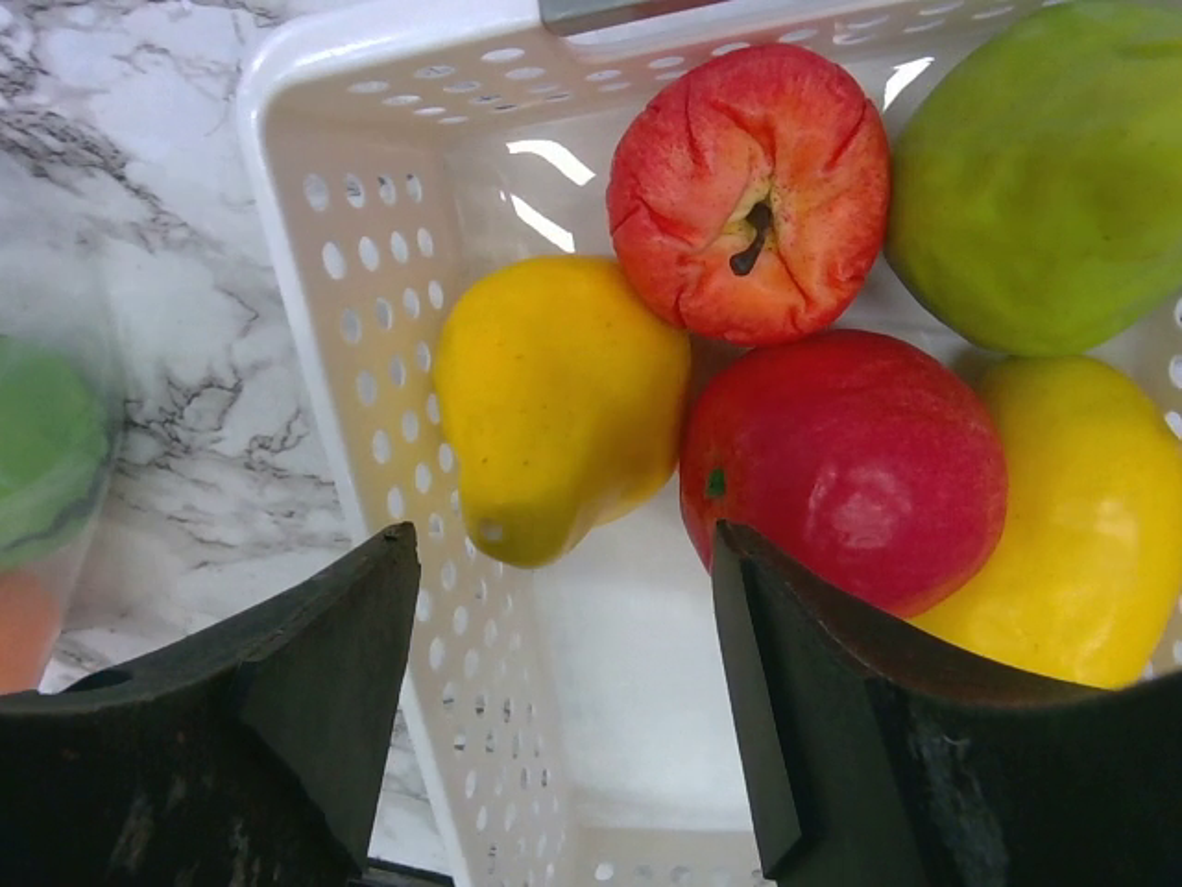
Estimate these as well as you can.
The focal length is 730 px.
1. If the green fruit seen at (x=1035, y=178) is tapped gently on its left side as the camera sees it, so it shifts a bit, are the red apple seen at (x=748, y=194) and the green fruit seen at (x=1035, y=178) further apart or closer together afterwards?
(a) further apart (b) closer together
a
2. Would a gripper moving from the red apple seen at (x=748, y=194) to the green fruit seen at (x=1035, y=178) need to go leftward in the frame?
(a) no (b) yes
a
